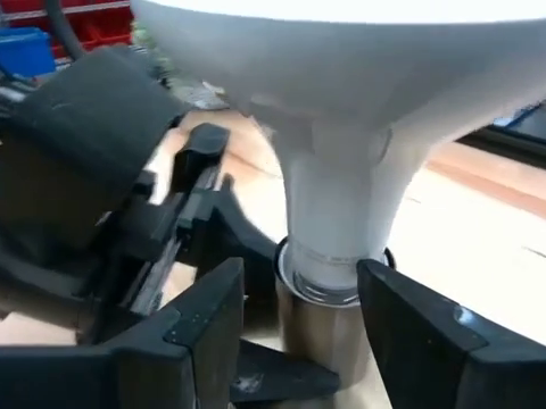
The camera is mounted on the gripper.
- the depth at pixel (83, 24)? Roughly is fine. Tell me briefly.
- 255 centimetres, roughly.
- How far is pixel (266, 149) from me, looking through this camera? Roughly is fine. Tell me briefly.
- 38 centimetres.
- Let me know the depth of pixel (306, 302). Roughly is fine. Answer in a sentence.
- It's roughly 12 centimetres from the lens.
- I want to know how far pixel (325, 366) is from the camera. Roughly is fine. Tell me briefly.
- Close to 14 centimetres.
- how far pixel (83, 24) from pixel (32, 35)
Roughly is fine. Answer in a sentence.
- It's about 74 centimetres.
